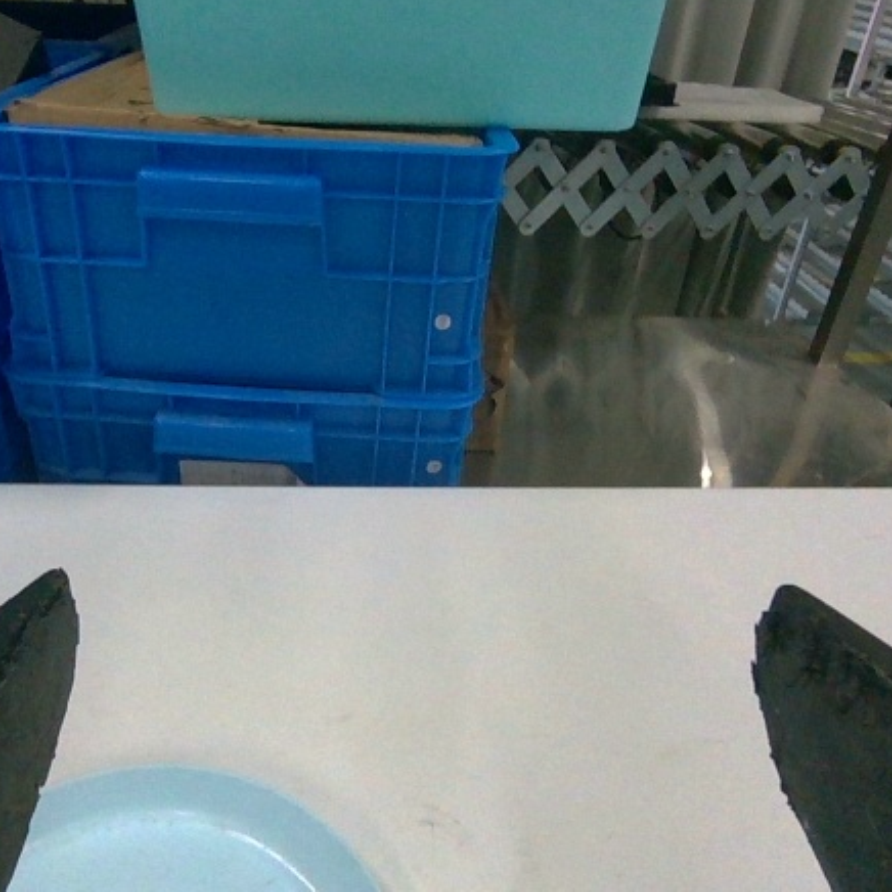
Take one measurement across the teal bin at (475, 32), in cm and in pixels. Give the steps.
True size ≈ 30.5 cm
Edges: (142, 27), (656, 36)
Size in pixels = sqrt((656 - 142)^2 + (36 - 27)^2) = 514 px
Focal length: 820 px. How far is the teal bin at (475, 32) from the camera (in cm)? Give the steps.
Distance = focal length * true size / size in pixels = 820 * 30.5 / 514 = 48.7 cm
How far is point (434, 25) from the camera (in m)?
0.479
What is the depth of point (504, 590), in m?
0.452
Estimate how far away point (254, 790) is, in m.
0.315
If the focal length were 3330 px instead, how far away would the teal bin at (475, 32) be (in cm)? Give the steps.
Distance = focal length * true size / size in pixels = 3330 * 30.5 / 514 = 197.6 cm
